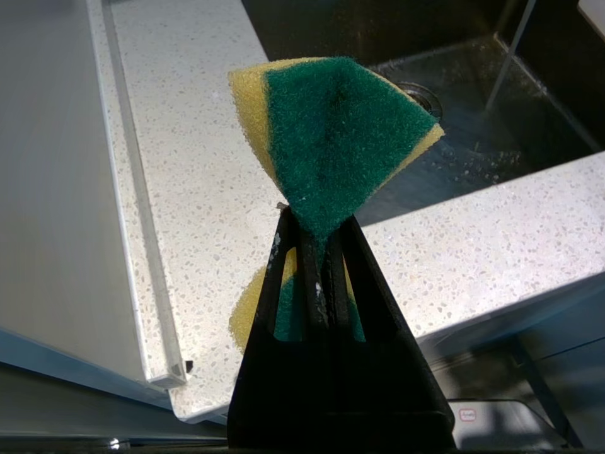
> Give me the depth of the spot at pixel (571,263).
12.9 inches from the camera.
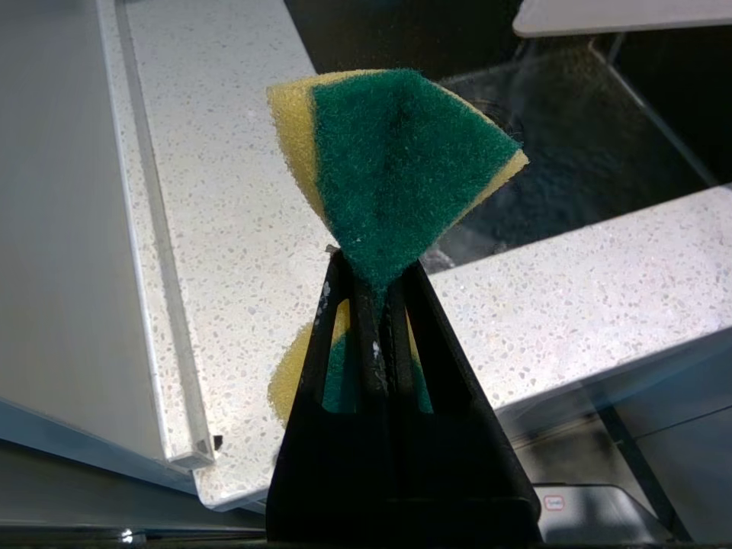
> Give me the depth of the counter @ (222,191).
15.2 inches from the camera.
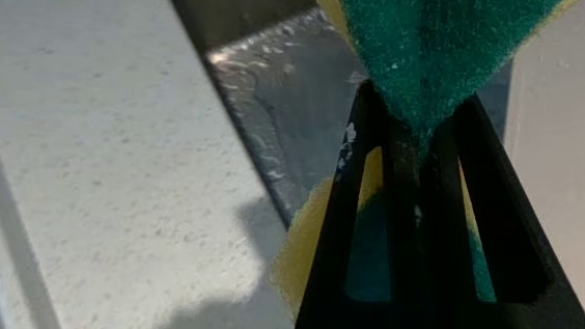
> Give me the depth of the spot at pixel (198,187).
19.3 inches from the camera.
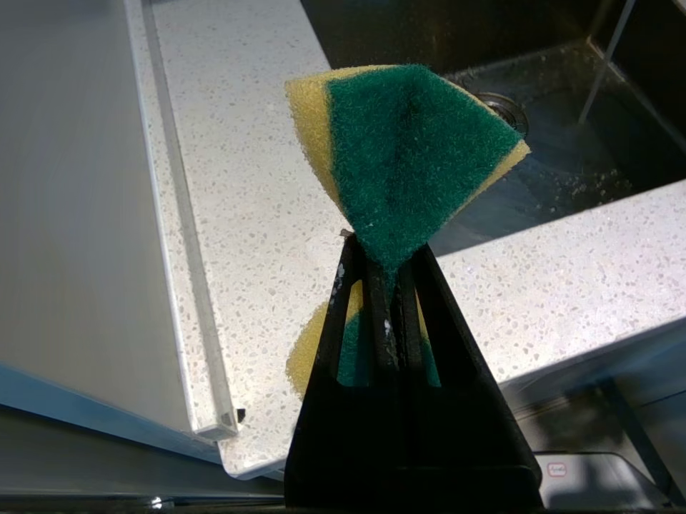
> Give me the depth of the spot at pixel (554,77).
29.7 inches from the camera.
